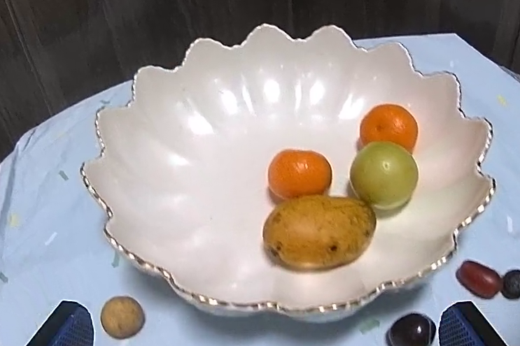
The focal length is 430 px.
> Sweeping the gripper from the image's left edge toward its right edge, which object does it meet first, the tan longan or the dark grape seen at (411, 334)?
The tan longan
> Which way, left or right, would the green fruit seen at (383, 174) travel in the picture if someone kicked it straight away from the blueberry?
Left
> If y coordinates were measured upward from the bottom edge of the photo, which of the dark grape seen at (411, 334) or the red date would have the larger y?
The red date
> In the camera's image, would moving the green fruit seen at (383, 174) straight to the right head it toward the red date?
Yes
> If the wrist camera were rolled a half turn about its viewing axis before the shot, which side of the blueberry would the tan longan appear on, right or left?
Right
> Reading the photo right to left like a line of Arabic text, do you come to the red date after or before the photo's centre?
Before
